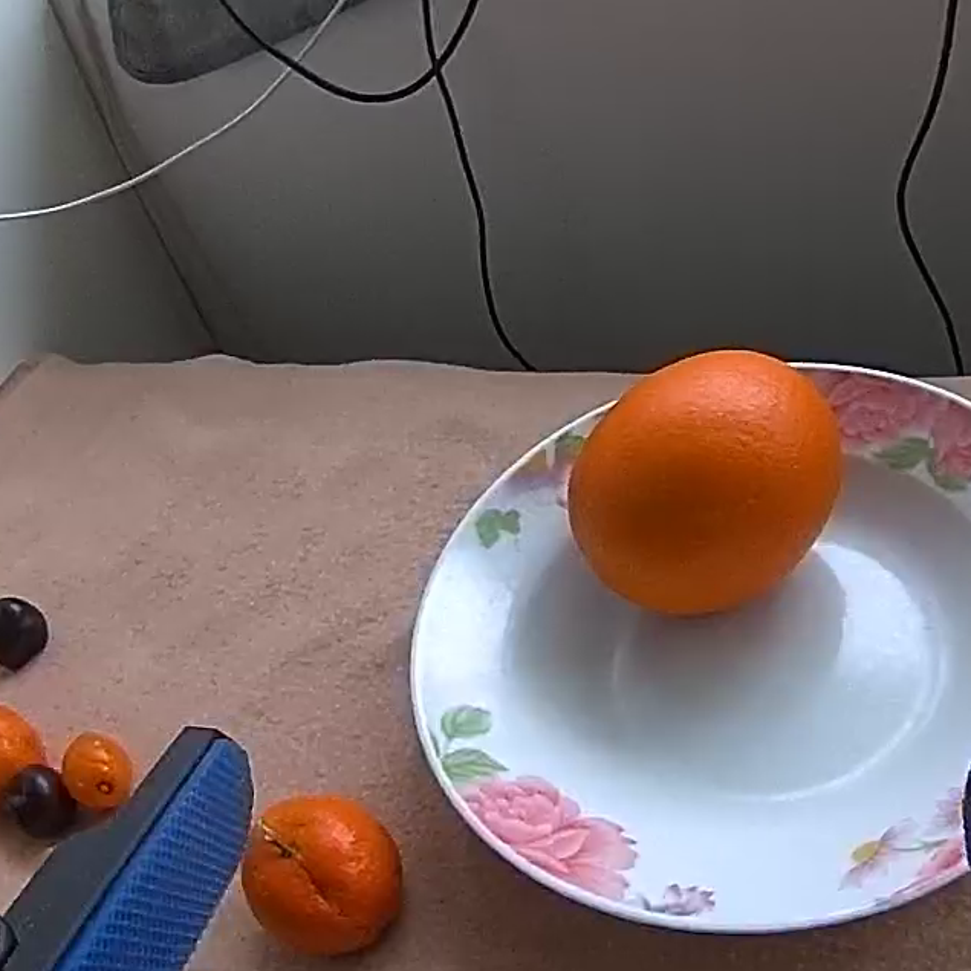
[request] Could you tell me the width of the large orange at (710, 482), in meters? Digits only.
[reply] 0.075
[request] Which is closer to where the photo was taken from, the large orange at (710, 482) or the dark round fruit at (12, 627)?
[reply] large orange
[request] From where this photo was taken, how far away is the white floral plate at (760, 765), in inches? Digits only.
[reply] 8.9
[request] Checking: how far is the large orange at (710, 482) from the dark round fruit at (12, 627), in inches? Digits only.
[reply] 10.8
